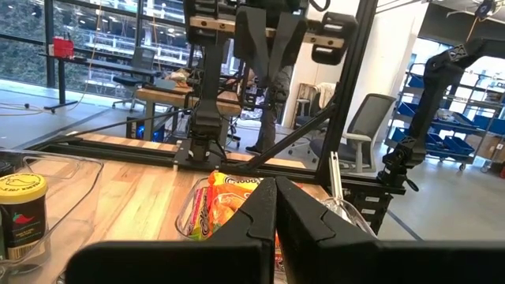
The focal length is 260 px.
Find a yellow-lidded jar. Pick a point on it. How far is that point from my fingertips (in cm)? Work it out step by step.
Where the fingertips would meet: pixel (277, 189), depth ≈ 11.0 cm
Yellow-lidded jar: pixel (24, 185), depth ≈ 29.0 cm
Forward = object depth - fingertip depth = 29.0 - 11.0 = 18.0 cm
Right of the fingertips ≈ -27.4 cm
Down from the fingertips ≈ 2.8 cm
Total distance = sqrt(forward^2 + right^2 + down^2) = sqrt(18.0^2 + (-27.4)^2 + 2.8^2) = 32.9 cm
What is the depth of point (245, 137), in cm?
358.3
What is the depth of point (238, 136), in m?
3.622
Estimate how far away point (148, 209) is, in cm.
48.6
